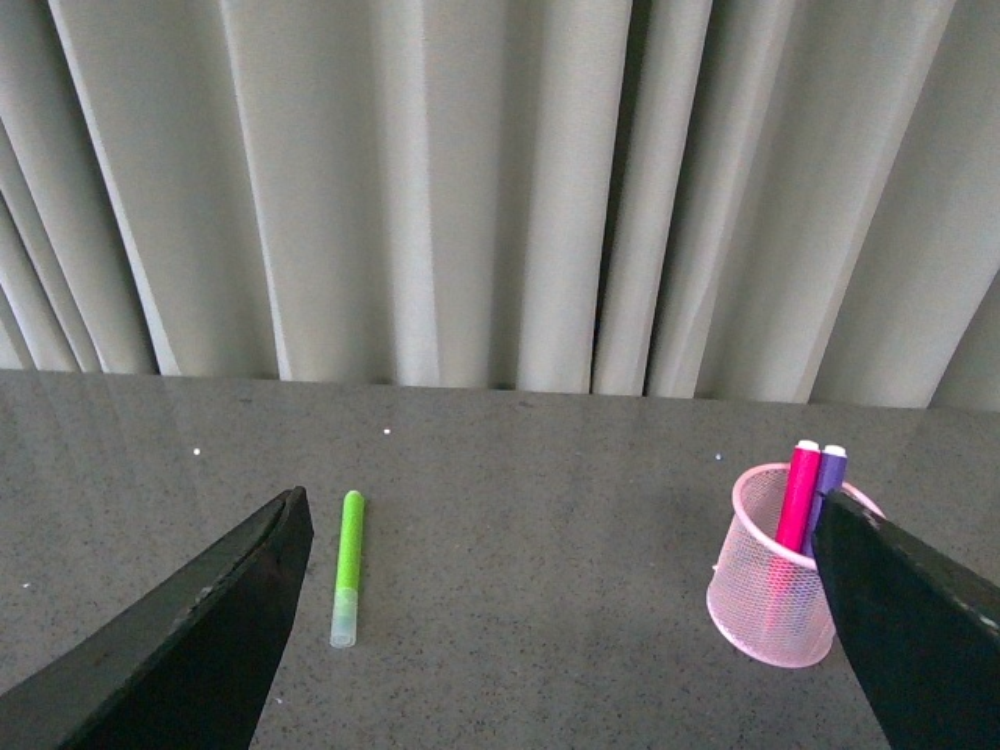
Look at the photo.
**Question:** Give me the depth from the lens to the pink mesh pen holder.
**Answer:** about 37.4 cm

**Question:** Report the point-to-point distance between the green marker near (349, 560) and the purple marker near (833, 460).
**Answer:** about 31.9 cm

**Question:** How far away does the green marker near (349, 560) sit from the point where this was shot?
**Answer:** about 43.5 cm

